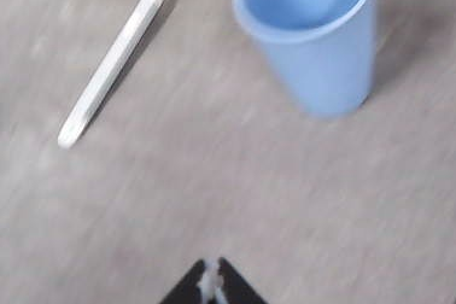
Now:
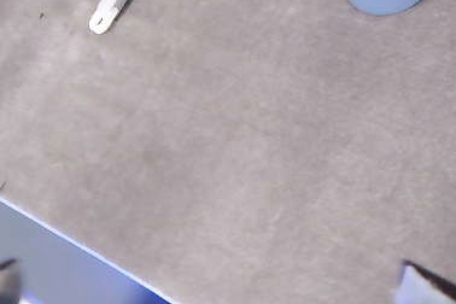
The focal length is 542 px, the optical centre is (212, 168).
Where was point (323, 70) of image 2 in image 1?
[282, 169]
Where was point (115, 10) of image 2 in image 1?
[82, 123]
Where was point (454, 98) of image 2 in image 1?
[403, 189]
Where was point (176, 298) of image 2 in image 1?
out of view
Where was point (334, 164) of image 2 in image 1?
[298, 257]
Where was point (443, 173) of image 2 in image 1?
[401, 260]
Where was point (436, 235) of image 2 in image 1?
out of view
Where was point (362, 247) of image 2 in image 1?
out of view
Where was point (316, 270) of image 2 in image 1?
out of view
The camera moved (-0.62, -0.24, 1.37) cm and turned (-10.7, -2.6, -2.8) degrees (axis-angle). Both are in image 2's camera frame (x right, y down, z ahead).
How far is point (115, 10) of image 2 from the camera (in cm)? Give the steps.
In image 1: (82, 123)
Lens distortion: small
With the camera's turn undone = (82, 123) rotated by (10.7, 2.6, 2.8) degrees = (109, 13)
Disparity in x = 109 - 115 = -6 px, too small to triangulate
Estimated depth ≈ 44.8 cm
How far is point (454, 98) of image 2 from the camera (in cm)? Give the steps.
In image 1: (403, 189)
Lens distortion: small
With the camera's turn undone = (403, 189) rotated by (10.7, 2.6, 2.8) degrees = (434, 97)
Disparity in x = 434 - 454 = -20 px
Pixels from centre = 434 - 212 = 222 px
Depth = (focal length · move right - pixels from centre · move ahead) / disparity = (542 · (-0.62) - 222 · 1.37) / (-20) = (-336.04 - 304.14) / (-20) = -640.18 / (-20) = 32.0 cm
